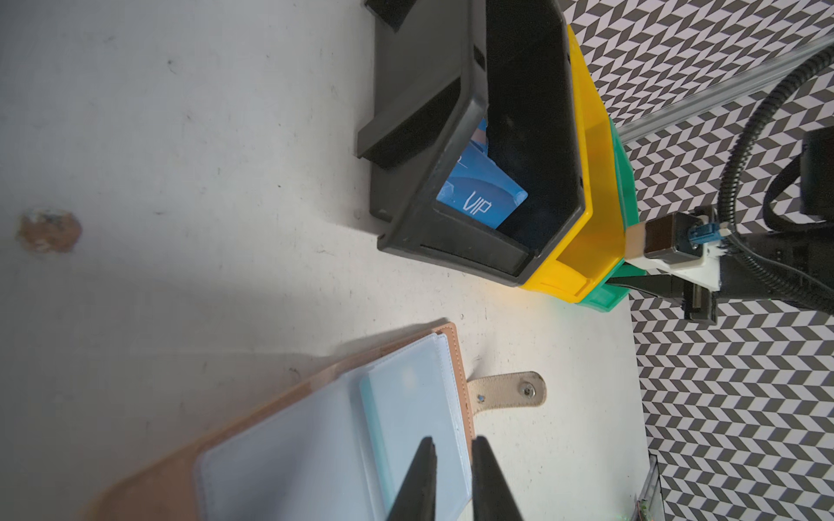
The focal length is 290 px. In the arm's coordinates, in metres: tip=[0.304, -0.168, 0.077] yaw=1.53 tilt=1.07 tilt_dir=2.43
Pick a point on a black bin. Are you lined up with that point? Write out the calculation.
Black bin: at (470, 58)
Going straight down, the gripper lands at: (349, 424)
Error right in the picture ≈ -0.012 m (measured parallel to the ground, though from here the point appears right of the landing spot)
Error up in the picture ≈ 0.124 m
Picture right, in the arm's axes = (cos(yaw), sin(yaw)) = (cos(1.53), sin(1.53)) = (0.041, 0.999)
Picture up, in the arm's axes = (-sin(yaw), cos(yaw)) = (-0.999, 0.041)
Move = error right * picture right + error up * picture up = -0.012 * (0.041, 0.999) + 0.124 * (-0.999, 0.041) = (-0.124, -0.007) m
Target = tip + move = (0.304, -0.168) + (-0.124, -0.007) = (0.180, -0.175) m
Length of the move = sqrt((-0.124)^2 + (-0.007)^2) = 0.124 m
Lined up (within 0.02 m)? 0.124 >= 0.02, so no
